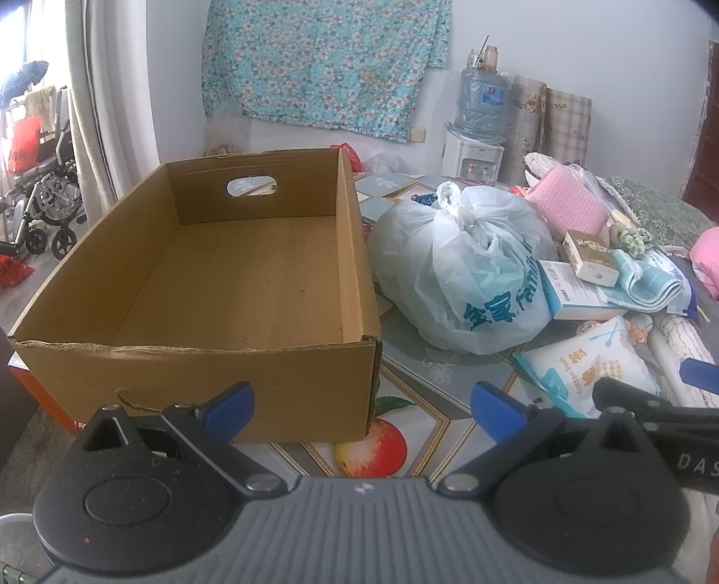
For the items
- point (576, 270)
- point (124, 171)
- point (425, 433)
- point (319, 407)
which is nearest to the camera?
point (319, 407)

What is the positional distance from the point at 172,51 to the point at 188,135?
0.488 m

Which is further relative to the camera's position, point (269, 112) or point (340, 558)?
point (269, 112)

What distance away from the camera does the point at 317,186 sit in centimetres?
46.4

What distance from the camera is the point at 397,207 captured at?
36.4 cm

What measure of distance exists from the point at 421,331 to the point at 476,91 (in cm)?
159.2

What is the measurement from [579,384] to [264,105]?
191.2cm

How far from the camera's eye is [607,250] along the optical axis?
315 millimetres

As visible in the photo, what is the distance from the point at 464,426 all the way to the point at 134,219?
1.412 feet

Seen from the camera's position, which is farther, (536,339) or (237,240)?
(237,240)

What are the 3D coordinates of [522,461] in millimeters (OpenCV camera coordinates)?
(38, 37, 68)

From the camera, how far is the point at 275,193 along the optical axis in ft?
1.518

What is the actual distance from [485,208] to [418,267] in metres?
0.107

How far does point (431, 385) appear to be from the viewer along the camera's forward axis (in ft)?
0.957

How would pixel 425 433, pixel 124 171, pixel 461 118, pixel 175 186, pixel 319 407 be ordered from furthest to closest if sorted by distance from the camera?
1. pixel 461 118
2. pixel 124 171
3. pixel 175 186
4. pixel 425 433
5. pixel 319 407

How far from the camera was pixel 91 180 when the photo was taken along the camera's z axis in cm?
112.4

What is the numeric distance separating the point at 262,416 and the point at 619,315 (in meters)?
0.381

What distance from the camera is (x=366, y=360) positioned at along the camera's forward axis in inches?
6.97

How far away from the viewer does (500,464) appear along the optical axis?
0.066 m

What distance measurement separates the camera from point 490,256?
28.7 cm

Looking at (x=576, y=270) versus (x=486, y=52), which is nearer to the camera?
(x=576, y=270)

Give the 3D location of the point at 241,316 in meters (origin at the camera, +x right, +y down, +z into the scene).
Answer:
(-0.126, 0.010, 0.333)

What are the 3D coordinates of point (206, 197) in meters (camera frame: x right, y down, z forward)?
(-0.238, -0.166, 0.451)
